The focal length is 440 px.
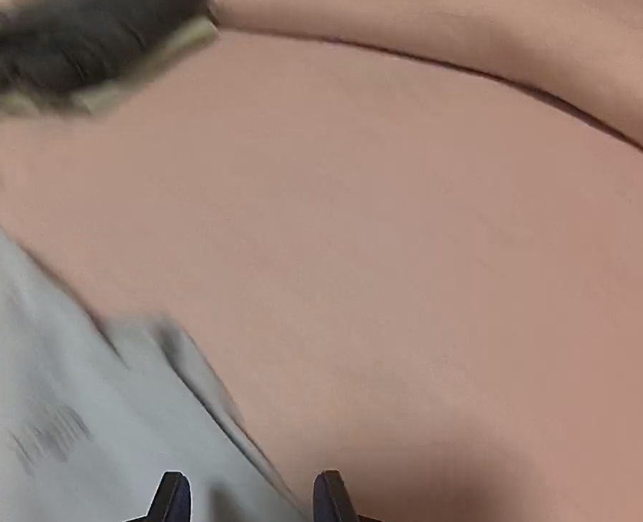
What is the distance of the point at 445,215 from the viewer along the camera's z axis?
23.9 centimetres

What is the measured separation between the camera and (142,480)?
135 mm

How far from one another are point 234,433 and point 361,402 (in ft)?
0.171

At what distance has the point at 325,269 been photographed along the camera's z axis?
21.6 centimetres

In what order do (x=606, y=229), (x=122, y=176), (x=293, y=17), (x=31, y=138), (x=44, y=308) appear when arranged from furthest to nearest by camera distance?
(x=293, y=17) > (x=31, y=138) > (x=122, y=176) > (x=606, y=229) > (x=44, y=308)

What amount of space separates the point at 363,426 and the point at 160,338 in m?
0.095

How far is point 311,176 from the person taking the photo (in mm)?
266

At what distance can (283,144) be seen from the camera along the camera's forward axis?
0.954 feet

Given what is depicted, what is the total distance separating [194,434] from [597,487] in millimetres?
167

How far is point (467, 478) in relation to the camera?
0.145 metres

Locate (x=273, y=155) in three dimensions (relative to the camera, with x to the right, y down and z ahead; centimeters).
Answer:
(-2.9, -6.9, 28.2)

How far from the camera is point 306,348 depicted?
185mm

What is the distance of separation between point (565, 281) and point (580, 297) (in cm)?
1.2

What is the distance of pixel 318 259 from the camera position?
0.723 feet

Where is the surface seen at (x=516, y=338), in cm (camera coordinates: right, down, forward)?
(9.0, 3.1, 18.6)

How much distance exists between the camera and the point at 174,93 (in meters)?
0.363

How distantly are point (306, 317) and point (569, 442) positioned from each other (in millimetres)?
129

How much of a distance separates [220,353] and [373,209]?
0.116 metres

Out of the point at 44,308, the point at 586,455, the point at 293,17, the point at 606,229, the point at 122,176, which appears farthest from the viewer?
the point at 293,17

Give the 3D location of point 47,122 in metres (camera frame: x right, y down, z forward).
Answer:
(-0.260, -0.155, 0.366)

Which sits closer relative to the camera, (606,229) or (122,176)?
(606,229)

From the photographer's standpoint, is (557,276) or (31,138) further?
(31,138)
